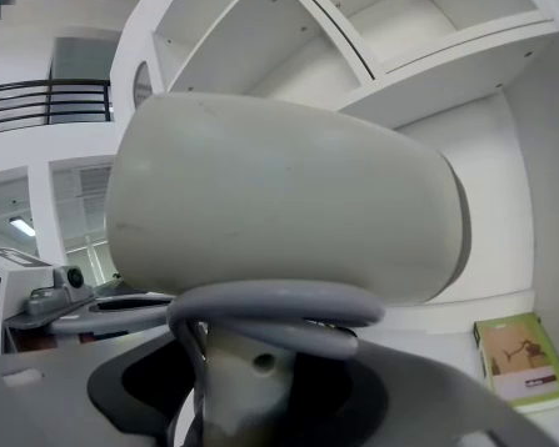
<question>What's the z-distance of pixel (384, 335) from the camera in mm?</question>
<answer>439 millimetres</answer>
<question>I'm trying to figure out if pixel (219, 63) or pixel (285, 383) is closer to the camera. Which?</question>
<answer>pixel (285, 383)</answer>
<question>Which is the far one, pixel (85, 197) or pixel (113, 156)?</question>
<answer>pixel (85, 197)</answer>
<question>What distance separates pixel (108, 161) from the camera in mm?</question>
<answer>1490 millimetres</answer>
<question>How far away does pixel (271, 400) sit from the point where this was shot in mm?</question>
<answer>60 millimetres</answer>
<question>Find the distance between pixel (113, 156) and pixel (384, 335). (in mm)</question>
<answer>2480 millimetres</answer>
<question>Estimate the real-world distance between pixel (85, 197) and pixel (108, 161). (in mm)</question>
<answer>1192 millimetres</answer>
